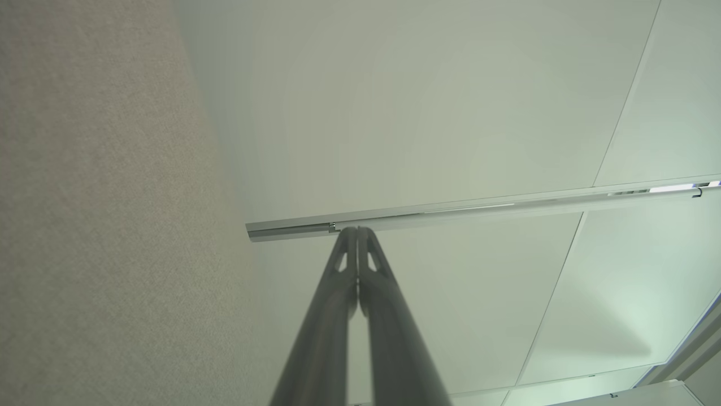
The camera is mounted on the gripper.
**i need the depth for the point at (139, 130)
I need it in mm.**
Around 216 millimetres

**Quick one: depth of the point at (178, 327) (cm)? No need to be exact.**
Around 23 centimetres

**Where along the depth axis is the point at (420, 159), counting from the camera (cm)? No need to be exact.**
Around 73 centimetres

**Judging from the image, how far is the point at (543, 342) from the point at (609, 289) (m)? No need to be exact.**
Around 0.35 metres

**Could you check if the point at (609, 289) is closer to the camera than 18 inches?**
No

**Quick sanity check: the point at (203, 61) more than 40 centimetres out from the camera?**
Yes

